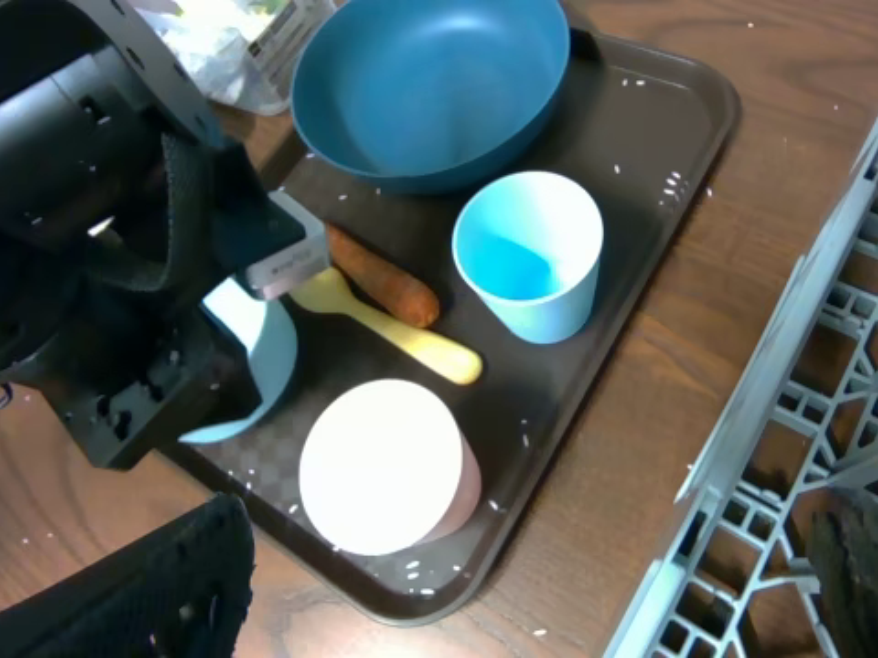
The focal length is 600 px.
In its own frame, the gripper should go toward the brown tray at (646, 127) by 0.086 metres to the right and 0.026 metres up.
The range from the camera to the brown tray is 0.414 metres.
